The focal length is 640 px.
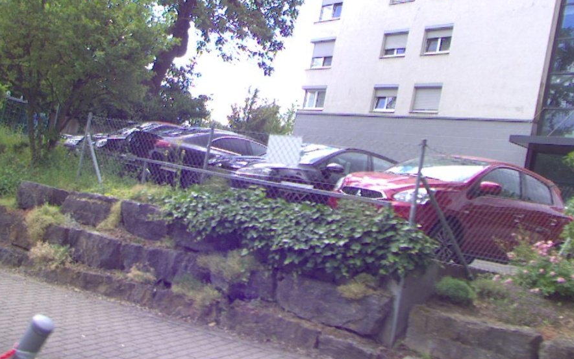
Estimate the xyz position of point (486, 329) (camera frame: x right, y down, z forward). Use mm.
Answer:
(1629, 1193, 5492)

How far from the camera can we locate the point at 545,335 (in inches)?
218

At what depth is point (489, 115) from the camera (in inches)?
1116

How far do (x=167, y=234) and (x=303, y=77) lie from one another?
31.8 meters

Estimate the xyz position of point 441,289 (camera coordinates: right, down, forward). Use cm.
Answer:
(141, 98, 608)

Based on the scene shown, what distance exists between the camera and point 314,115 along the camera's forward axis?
3706 centimetres

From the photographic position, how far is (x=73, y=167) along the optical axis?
1059 centimetres

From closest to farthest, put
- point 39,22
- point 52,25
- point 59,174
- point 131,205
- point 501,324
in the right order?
point 501,324 → point 131,205 → point 59,174 → point 39,22 → point 52,25

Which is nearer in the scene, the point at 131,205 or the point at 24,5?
the point at 131,205

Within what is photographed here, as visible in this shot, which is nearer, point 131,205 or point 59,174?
point 131,205

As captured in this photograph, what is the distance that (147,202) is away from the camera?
25.8ft

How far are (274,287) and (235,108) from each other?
34711mm

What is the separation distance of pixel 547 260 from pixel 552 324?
3.39ft

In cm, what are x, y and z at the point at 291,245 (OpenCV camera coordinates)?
(3, 62, 627)

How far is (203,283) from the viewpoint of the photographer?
6878 mm

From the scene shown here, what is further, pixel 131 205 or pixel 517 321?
pixel 131 205

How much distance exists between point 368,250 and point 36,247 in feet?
14.1

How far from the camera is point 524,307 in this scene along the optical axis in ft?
19.5

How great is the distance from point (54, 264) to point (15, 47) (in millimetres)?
5209

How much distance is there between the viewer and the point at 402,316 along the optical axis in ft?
19.6

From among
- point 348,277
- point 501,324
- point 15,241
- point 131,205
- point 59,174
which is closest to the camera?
point 501,324

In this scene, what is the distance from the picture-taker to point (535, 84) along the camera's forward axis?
26984mm

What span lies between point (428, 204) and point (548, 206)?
2.41 metres
